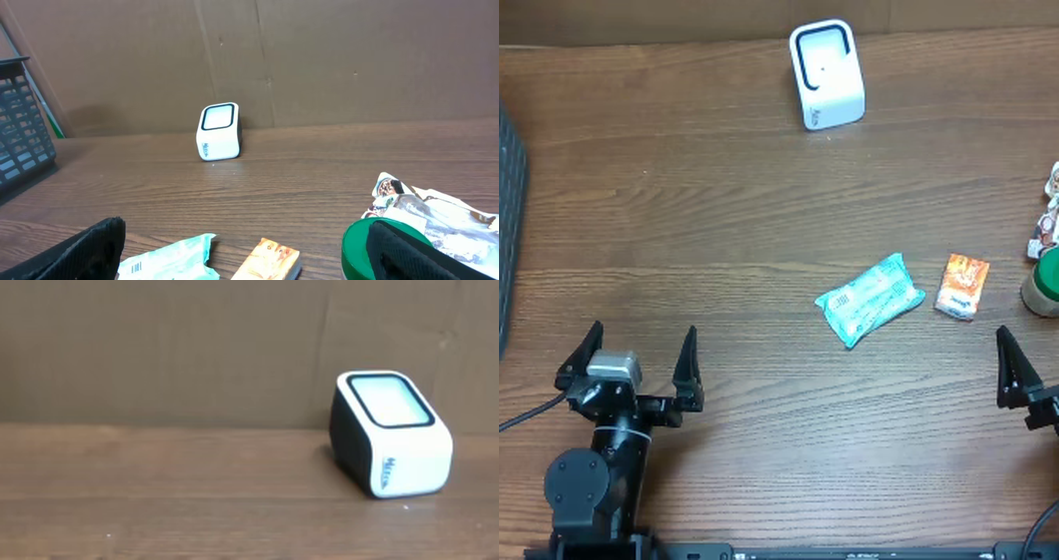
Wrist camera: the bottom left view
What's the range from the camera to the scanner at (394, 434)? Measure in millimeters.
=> 485 millimeters
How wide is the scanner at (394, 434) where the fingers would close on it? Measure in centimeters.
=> 12.0 centimeters
